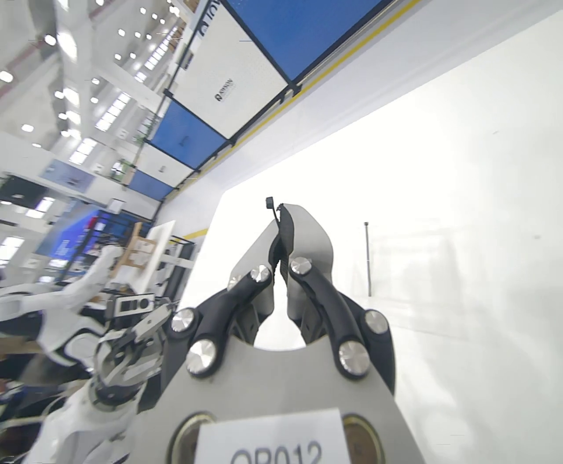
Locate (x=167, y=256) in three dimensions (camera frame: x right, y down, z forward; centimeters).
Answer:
(-92.5, 26.6, 153.0)

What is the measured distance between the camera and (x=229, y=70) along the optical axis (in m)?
2.250

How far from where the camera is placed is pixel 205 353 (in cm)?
5.6

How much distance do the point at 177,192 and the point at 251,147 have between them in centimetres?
278.3

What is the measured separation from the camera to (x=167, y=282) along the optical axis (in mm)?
2417

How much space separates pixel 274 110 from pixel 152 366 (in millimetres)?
2736

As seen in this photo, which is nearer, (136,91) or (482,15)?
(482,15)

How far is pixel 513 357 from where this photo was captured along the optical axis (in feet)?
0.542

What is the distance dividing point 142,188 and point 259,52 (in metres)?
4.101

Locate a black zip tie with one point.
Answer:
[268, 203]

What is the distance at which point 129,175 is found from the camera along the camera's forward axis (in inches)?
175.71

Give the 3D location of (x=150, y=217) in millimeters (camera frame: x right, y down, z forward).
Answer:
(-3311, -127, 4769)

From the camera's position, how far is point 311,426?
0.046 m

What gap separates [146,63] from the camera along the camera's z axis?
4.481 m

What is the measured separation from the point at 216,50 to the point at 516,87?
269.6cm

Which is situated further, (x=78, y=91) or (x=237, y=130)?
(x=78, y=91)

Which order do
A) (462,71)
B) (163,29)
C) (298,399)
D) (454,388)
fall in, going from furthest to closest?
(163,29) → (462,71) → (454,388) → (298,399)

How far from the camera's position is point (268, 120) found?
2513 mm
